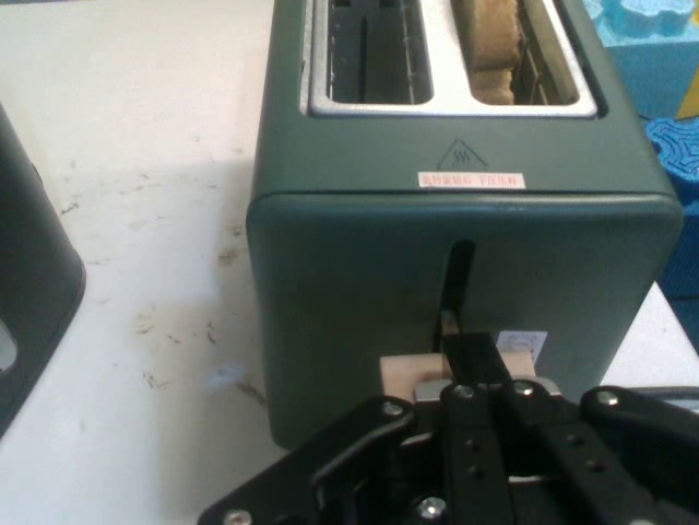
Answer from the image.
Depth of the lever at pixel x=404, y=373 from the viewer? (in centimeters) About 18.0 centimetres
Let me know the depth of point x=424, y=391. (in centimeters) About 15.3 centimetres
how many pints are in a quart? two pints
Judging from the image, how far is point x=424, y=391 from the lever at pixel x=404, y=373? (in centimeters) About 2.7 centimetres
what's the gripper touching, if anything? the lever on the front of the appliance
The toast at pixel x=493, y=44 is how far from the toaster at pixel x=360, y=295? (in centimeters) About 9.1 centimetres
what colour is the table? white
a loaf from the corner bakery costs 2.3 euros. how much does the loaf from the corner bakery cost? it costs 2.3 euros.
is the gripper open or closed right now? the gripper looks closed.
